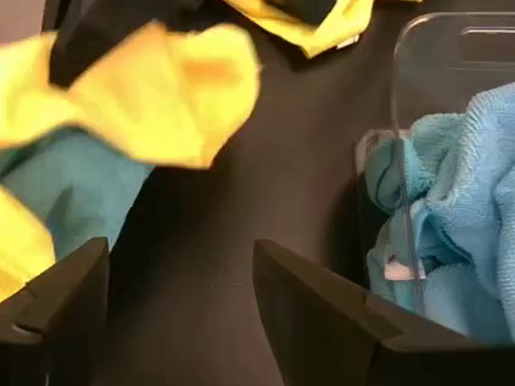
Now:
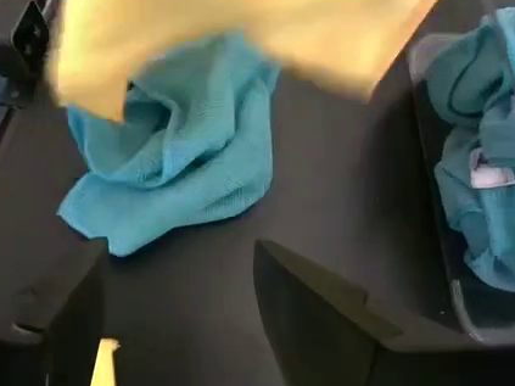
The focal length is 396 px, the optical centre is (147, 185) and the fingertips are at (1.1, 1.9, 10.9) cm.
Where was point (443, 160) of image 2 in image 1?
[375, 247]
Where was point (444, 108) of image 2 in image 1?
[375, 201]
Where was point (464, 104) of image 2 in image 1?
[385, 199]
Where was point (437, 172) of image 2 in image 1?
[368, 258]
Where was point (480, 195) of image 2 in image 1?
[393, 286]
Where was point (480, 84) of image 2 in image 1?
[393, 186]
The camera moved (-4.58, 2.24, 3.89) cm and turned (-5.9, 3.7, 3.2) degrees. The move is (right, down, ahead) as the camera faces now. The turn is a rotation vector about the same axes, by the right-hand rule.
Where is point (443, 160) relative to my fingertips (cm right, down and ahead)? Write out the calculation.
Same point in image 1: (375, 247)
Lens distortion: small
Without the rotation = (375, 247) rotated by (5.9, -3.7, -3.2) degrees = (342, 193)
Disparity in x = 342 - 443 = -101 px
Pixels from centre = 342 - 147 = 195 px
Depth = (focal length * move right - pixels from centre * move ahead) / disparity = (396 * (-4.58) - 195 * 3.89) / (-101) = (-1813.68 - 758.55) / (-101) = -2572.23 / (-101) = 25.5 cm
Right of the camera ~ 19.4 cm
Down from the camera ~ -1.6 cm
Offset = (right, down, depth) - fingertips = (19.4, -1.6, 25.5) - (1.1, 1.9, 10.9) = (18.3, -3.5, 14.6) cm
Is that point where the fingertips would close? no
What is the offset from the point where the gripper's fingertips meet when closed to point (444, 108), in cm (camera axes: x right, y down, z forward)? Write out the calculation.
Same point in image 1: (375, 201)
Lens distortion: small
Without the rotation = (375, 201) rotated by (5.9, -3.7, -3.2) degrees = (342, 149)
Disparity in x = 342 - 444 = -102 px
Pixels from centre = 342 - 147 = 195 px
Depth = (focal length * move right - pixels from centre * move ahead) / disparity = (396 * (-4.58) - 195 * 3.89) / (-102) = (-1813.68 - 758.55) / (-102) = -2572.23 / (-102) = 25.2 cm
Right of the camera ~ 19.2 cm
Down from the camera ~ -4.9 cm
Offset = (right, down, depth) - fingertips = (19.2, -4.9, 25.2) - (1.1, 1.9, 10.9) = (18.1, -6.8, 14.3) cm
Is that point where the fingertips would close? no
